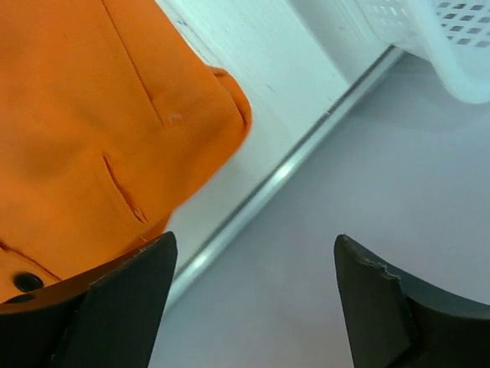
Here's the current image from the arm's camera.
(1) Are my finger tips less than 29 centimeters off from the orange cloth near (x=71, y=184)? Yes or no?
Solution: yes
